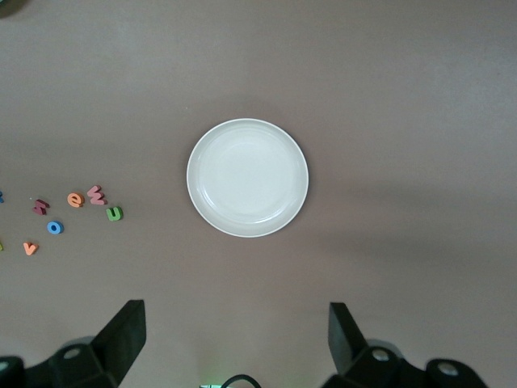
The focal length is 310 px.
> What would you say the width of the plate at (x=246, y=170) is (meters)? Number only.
0.199
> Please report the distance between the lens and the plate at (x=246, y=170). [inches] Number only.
20.7
